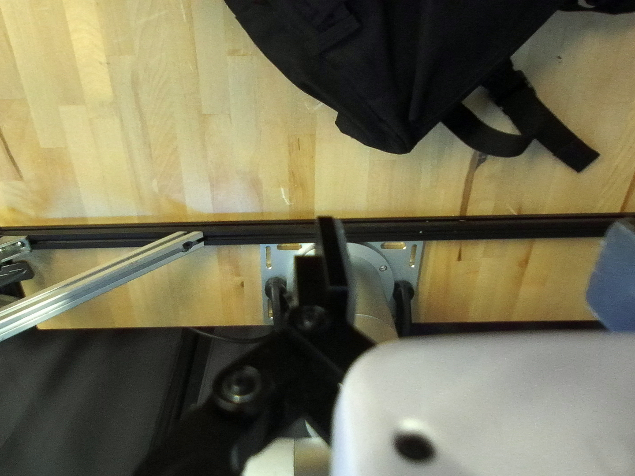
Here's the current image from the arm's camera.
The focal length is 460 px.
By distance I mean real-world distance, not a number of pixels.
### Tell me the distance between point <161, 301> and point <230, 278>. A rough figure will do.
roughly 96 millimeters

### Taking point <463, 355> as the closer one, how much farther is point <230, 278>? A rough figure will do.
The gap is 466 millimeters.

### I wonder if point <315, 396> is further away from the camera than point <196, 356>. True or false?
False.

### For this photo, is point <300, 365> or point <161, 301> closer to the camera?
Should be point <300, 365>.

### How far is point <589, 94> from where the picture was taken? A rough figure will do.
Looks like 468 millimeters.

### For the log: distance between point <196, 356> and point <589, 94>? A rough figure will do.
About 555 millimeters, straight-line.

